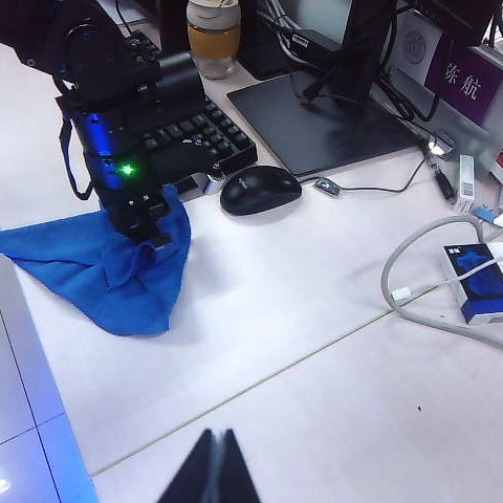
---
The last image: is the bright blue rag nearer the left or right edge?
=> left
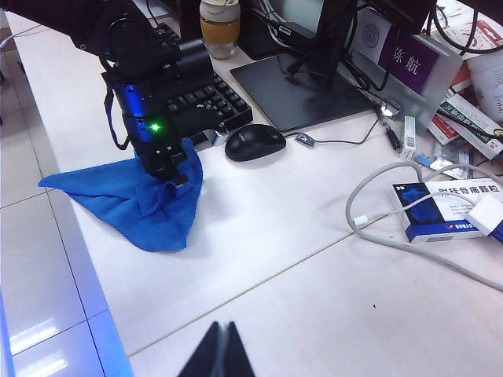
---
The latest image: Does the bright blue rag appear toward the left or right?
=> left
